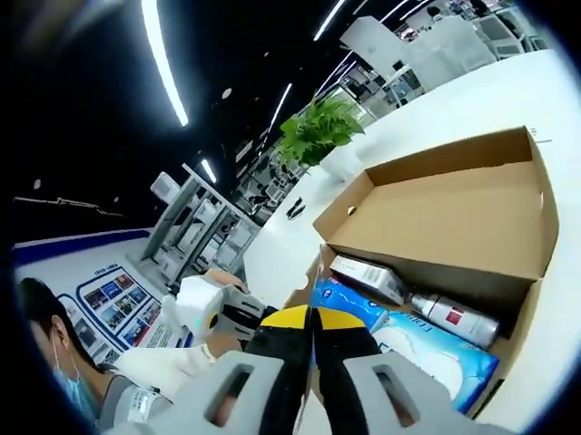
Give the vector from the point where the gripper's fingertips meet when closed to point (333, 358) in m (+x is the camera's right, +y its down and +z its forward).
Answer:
(0.000, -0.002, -0.068)

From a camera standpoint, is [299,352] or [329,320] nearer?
[299,352]

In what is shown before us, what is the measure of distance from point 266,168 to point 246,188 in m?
0.804

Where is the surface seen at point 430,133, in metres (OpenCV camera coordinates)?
(0.288, -0.201, 0.336)

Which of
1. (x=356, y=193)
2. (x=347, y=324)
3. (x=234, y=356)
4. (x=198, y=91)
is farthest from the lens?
(x=198, y=91)

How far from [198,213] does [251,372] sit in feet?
8.232

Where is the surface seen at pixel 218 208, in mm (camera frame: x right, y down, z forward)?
(-1059, -145, 2148)

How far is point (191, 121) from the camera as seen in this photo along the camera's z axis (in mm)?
2459

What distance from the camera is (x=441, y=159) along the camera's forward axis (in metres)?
0.171

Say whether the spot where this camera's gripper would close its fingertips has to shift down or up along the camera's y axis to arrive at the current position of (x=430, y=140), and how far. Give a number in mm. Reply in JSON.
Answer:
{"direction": "up", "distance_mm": 229}

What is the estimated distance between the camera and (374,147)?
0.603 m

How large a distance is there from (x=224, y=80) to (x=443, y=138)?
3.275 metres

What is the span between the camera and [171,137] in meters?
2.285

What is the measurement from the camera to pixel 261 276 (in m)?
0.687

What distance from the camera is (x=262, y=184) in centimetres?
520.7

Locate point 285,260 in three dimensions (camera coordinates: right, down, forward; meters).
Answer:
(-0.064, 0.127, 0.597)

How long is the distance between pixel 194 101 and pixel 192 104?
0.193ft

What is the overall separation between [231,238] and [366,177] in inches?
87.81

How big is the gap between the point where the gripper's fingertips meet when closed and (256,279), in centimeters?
65.2

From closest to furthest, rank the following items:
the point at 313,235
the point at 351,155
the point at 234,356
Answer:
1. the point at 234,356
2. the point at 313,235
3. the point at 351,155

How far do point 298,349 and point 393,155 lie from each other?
49.1cm

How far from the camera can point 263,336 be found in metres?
0.071

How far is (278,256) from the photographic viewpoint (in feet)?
2.240

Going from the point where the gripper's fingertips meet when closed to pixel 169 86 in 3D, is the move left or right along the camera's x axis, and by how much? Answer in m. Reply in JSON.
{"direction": "left", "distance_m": 1.569}

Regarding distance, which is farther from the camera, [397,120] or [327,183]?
[327,183]

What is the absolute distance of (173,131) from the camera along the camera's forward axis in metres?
2.254

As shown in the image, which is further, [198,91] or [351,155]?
[198,91]
